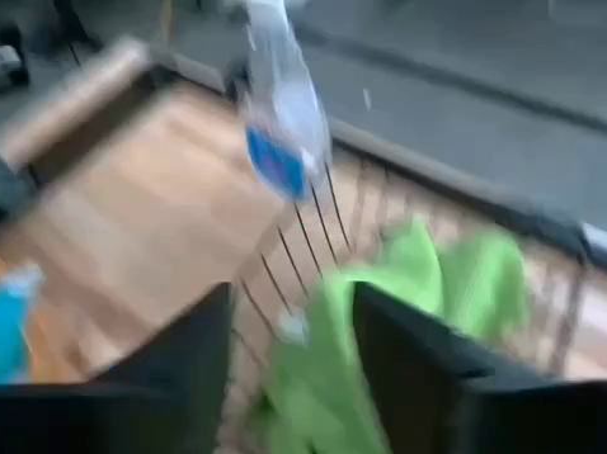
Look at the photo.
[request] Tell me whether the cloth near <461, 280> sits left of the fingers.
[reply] no
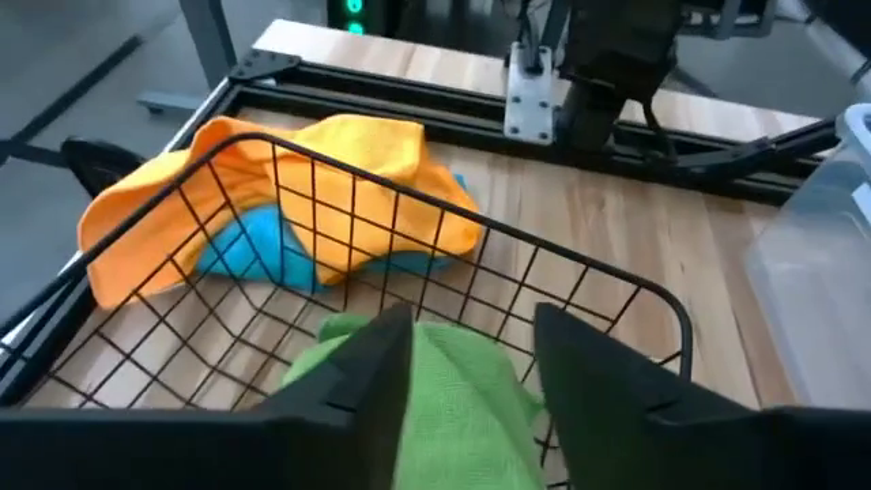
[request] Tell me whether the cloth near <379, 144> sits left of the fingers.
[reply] yes
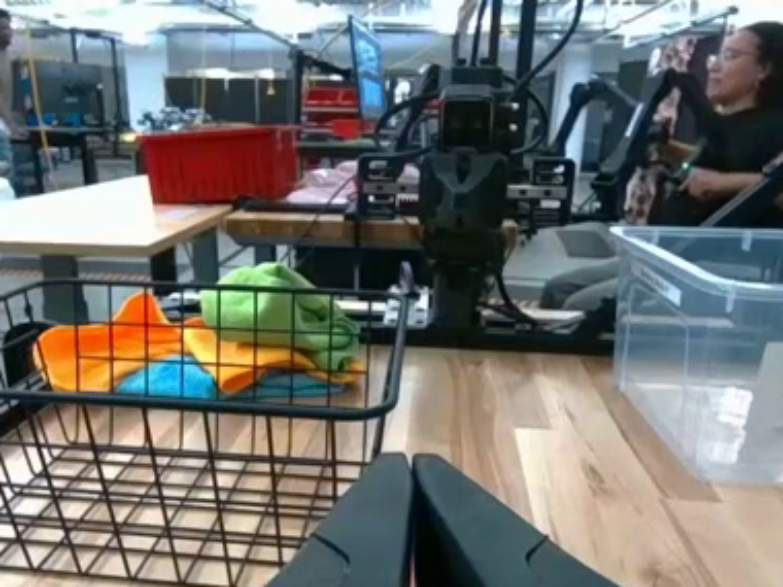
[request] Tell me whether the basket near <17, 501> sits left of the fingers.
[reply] yes
